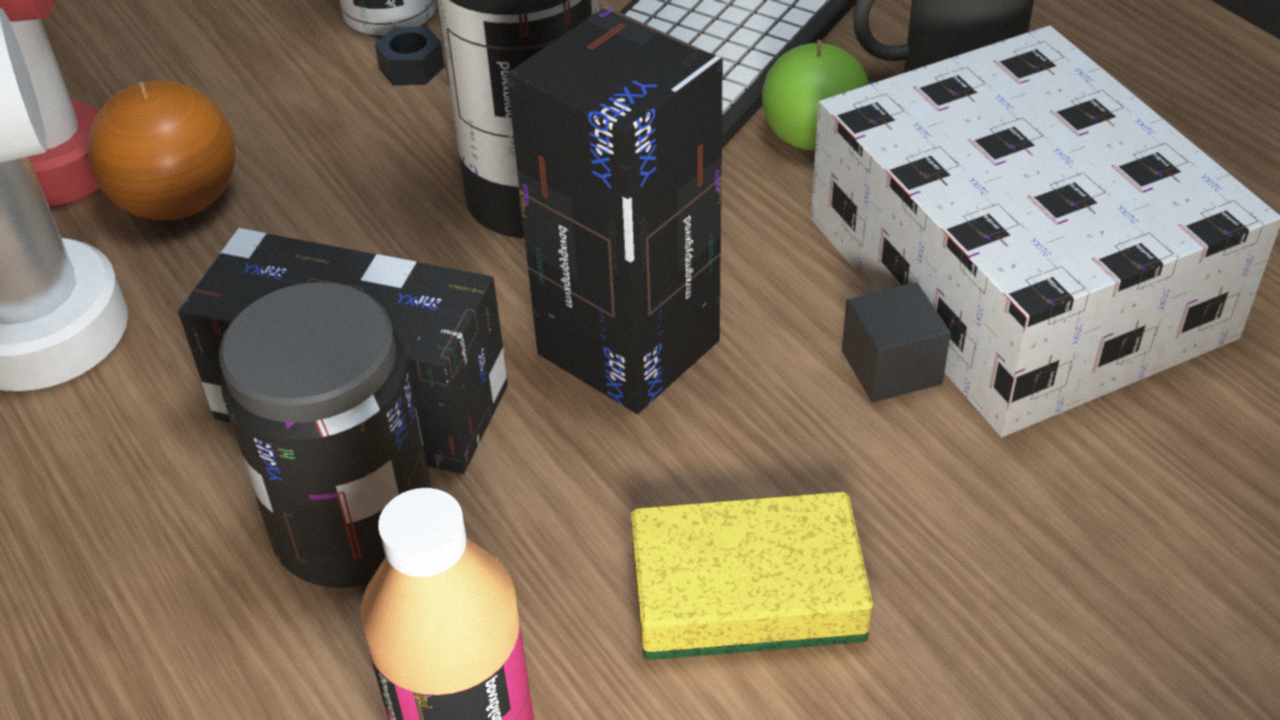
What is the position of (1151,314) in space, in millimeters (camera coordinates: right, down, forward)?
(259, -23, 781)

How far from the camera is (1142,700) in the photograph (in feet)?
2.250

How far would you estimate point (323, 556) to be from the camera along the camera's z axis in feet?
2.352

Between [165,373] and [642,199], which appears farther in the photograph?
[165,373]

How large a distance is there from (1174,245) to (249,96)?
1.953 feet

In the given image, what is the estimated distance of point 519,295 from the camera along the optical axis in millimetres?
880

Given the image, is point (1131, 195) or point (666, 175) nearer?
point (666, 175)

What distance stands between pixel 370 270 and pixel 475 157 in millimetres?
135

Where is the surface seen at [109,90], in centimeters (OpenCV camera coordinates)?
(-35.5, -18.0, 103.1)

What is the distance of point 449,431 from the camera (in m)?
0.765

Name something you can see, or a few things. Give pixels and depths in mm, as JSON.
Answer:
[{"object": "cube", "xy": [895, 341], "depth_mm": 789}, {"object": "sponge", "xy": [749, 576], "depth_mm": 703}]

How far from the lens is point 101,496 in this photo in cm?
78.5

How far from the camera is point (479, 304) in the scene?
29.94 inches

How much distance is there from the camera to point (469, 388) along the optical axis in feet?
2.527

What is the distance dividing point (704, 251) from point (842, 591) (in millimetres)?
194

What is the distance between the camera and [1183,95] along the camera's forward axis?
0.992 meters

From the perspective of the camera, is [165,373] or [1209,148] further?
[1209,148]

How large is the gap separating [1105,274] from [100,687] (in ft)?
1.684
